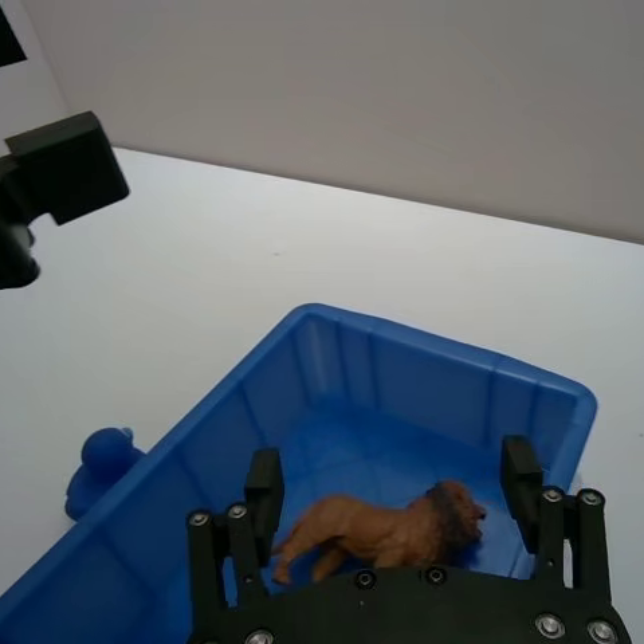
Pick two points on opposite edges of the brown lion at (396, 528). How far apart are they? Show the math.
Actual size ≈ 10.2 cm
Endpoints: (280, 544), (485, 516)
Apparent size = √((485 − 280)² + (544 − 516)²) = 207 px
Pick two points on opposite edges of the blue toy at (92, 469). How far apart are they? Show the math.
Actual size ≈ 5.1 cm
Endpoints: (65, 496), (131, 431)
Apparent size = √((131 − 65)² + (496 − 431)²) = 93 px
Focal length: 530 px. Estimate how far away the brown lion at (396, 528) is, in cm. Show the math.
Distance = focal length × actual size / apparent size = 530 × 10.2 / 207 = 26.1 cm
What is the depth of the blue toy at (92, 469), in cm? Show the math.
Distance = focal length × actual size / apparent size = 530 × 5.1 / 93 = 29.1 cm
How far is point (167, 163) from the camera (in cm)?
66.0
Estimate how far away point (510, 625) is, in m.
0.100
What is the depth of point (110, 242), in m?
0.535
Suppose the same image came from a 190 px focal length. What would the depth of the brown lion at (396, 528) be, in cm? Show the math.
Distance = focal length × actual size / apparent size = 190 × 10.2 / 207 = 9.4 cm
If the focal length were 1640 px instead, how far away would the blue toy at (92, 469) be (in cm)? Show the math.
Distance = focal length × actual size / apparent size = 1640 × 5.1 / 93 = 89.9 cm
